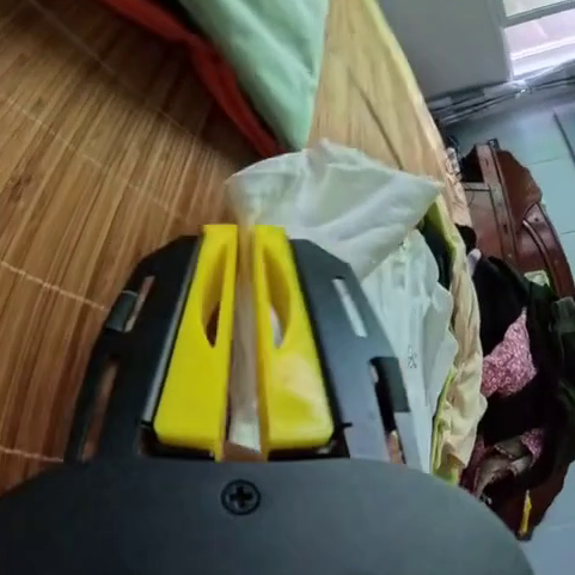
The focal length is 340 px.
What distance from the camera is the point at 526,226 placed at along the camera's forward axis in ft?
6.42

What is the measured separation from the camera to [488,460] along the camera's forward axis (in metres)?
0.91

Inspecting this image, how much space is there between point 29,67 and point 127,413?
0.16 meters

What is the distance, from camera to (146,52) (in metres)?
0.17

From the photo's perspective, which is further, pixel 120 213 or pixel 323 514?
pixel 120 213

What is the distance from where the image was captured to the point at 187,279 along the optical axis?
9.4 centimetres

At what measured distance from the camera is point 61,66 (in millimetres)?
122

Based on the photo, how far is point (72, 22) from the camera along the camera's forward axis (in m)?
0.12

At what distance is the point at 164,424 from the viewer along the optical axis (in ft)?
0.21

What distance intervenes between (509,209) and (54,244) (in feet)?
8.09

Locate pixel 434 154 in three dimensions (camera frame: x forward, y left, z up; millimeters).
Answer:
(1448, -712, 598)

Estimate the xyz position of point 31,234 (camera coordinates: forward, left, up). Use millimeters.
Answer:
(116, 108, 19)

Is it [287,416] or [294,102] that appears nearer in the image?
[287,416]

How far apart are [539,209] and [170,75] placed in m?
2.51

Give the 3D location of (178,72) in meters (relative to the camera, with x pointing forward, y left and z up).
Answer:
(0.192, 0.072, 0.146)

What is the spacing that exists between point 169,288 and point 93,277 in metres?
0.08

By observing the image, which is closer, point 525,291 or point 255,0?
point 255,0

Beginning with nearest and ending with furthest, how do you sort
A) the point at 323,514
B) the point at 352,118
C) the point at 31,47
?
the point at 323,514
the point at 31,47
the point at 352,118

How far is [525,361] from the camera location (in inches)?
33.17

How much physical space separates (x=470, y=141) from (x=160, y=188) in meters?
2.84

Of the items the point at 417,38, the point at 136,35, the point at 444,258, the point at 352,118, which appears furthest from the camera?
the point at 417,38

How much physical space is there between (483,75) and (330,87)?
2.47 meters

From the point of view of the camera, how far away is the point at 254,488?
5.4cm
